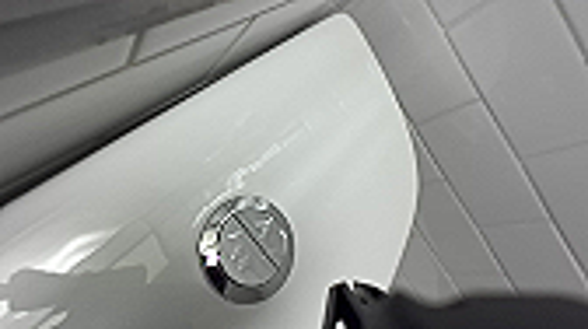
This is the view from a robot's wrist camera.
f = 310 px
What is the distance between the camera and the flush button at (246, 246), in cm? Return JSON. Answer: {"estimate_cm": 17.5}
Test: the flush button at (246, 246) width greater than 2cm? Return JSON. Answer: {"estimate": true}
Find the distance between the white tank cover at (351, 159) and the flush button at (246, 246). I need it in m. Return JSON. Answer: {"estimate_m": 0.111}
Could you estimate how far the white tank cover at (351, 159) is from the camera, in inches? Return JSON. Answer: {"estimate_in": 9.5}
